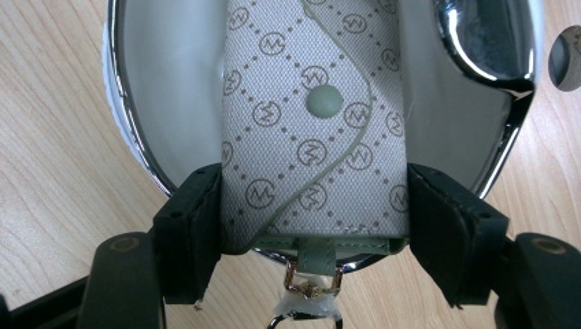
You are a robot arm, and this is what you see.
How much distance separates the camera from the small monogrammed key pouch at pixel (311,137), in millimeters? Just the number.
83
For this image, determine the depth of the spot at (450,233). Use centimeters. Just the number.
7.1
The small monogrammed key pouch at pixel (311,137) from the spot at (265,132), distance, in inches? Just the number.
0.5
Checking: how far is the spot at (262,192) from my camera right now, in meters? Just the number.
0.082
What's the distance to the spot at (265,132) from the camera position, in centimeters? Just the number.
8.3
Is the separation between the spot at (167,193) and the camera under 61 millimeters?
no
